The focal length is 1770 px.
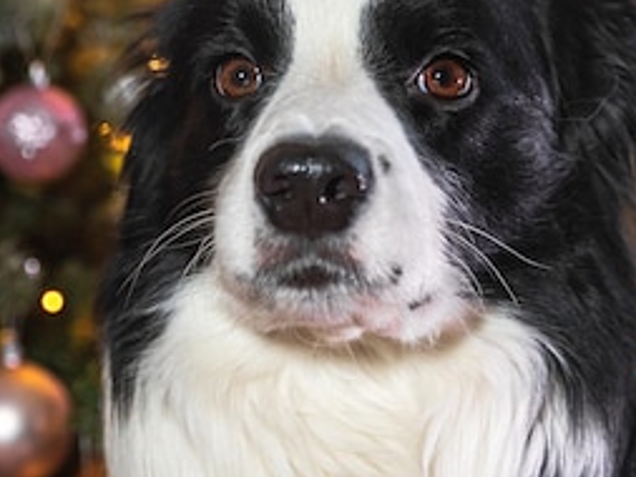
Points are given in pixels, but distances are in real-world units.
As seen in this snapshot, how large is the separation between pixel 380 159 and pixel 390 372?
9.5 inches

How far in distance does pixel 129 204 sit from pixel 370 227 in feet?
1.29

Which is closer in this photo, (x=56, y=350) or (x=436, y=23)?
(x=436, y=23)

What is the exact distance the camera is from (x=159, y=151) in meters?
1.77

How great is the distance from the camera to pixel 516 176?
64.6 inches

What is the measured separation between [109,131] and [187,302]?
0.69 m

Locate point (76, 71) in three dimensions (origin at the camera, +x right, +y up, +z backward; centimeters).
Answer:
(-33, 23, -245)

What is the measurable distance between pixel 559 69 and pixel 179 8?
38 centimetres

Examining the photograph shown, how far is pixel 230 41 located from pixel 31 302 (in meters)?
0.76

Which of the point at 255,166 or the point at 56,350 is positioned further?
the point at 56,350

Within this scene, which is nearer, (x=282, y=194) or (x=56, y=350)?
(x=282, y=194)

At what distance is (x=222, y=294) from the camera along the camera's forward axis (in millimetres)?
1639

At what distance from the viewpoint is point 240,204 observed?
151 cm

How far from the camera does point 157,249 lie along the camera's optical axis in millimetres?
1688

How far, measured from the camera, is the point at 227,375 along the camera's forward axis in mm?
1646

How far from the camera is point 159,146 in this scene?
177 centimetres

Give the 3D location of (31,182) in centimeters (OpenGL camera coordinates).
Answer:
(-37, 7, -228)

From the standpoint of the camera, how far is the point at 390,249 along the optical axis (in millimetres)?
1483

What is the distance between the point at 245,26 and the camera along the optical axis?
166 cm

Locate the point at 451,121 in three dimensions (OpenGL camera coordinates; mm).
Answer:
(121, 106, -1609)

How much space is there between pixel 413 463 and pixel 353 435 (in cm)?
6
